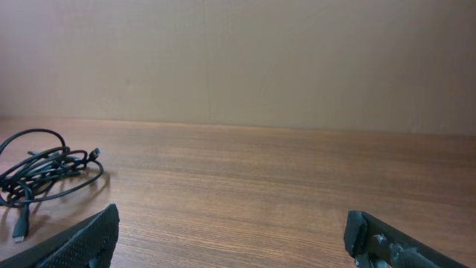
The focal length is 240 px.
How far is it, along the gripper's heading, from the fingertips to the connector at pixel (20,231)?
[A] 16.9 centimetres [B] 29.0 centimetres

A

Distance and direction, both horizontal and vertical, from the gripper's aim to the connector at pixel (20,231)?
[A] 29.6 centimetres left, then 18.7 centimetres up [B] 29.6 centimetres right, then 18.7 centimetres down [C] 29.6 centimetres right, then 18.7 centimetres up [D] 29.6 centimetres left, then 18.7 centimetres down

D

